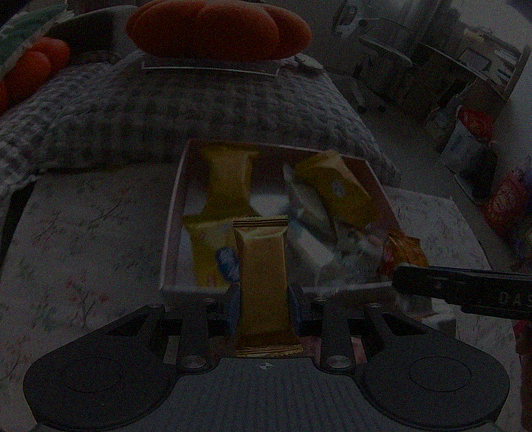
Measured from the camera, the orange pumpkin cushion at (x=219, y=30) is 273mm away.
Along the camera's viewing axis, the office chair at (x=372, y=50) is 1120mm out.
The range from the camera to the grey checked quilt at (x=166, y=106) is 283mm.
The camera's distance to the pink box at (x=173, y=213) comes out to 221mm.
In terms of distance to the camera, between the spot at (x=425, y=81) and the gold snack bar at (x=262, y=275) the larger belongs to the spot at (x=425, y=81).
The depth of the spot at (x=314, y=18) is 1476mm.
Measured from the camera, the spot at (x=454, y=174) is 1331mm away.
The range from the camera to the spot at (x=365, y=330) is 88mm.
